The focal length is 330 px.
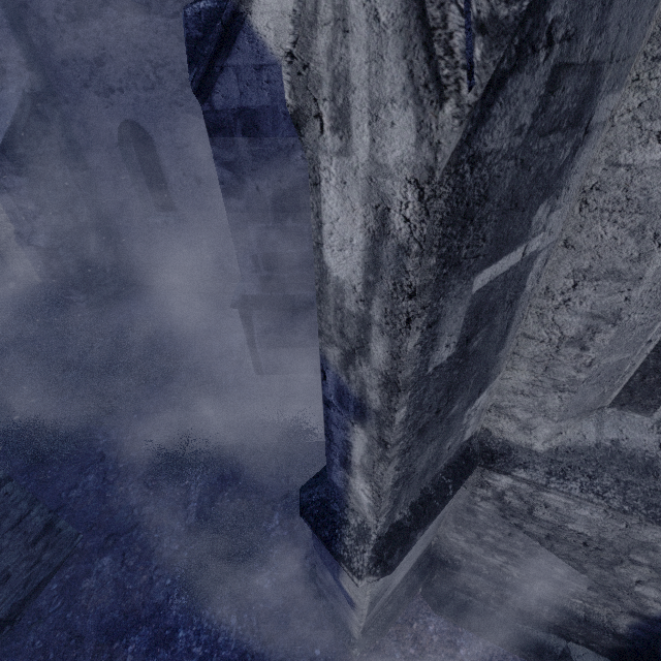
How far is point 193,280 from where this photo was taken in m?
9.20

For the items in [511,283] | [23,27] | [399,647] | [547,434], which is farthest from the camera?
[23,27]

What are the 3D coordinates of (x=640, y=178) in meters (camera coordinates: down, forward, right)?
(-0.68, 1.48, 1.39)

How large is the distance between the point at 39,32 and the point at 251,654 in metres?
10.7

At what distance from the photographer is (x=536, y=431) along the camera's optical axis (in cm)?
255

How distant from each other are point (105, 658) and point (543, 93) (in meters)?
5.84

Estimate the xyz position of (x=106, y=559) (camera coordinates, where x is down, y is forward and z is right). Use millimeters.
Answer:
(2993, 4324, -2926)

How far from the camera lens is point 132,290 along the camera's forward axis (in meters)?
9.59

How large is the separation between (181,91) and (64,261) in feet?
15.3

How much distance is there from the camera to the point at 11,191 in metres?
6.90

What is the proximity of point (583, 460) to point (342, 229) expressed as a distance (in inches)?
106

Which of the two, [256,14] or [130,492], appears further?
[130,492]

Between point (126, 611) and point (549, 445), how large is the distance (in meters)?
4.95

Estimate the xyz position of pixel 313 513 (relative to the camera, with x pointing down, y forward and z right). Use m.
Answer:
(1.33, 2.40, -0.12)

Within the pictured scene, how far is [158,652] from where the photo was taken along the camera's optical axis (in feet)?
11.9

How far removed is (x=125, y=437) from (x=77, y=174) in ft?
20.4

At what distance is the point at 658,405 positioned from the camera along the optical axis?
2.32m

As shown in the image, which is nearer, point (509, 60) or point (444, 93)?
point (444, 93)

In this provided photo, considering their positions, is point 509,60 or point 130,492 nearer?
point 509,60

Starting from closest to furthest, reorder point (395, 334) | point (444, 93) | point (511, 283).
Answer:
point (444, 93) < point (395, 334) < point (511, 283)

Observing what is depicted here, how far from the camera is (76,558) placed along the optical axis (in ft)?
14.3

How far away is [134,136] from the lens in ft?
24.0

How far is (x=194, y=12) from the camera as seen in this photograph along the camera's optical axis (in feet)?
9.93
